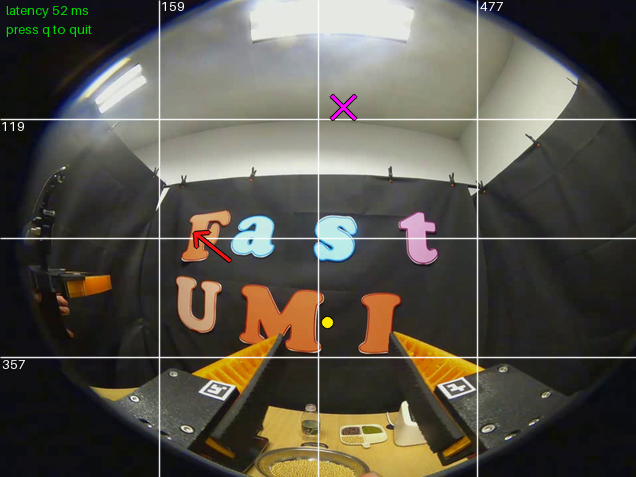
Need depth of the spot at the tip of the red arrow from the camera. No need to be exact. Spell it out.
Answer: Seventy-eight centimetres.
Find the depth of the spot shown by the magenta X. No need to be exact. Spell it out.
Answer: One hundred fifty-nine centimetres.
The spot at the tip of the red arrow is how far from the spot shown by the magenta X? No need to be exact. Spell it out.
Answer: One hundred seventy-three centimetres.
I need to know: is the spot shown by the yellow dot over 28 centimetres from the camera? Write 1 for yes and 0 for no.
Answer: 1
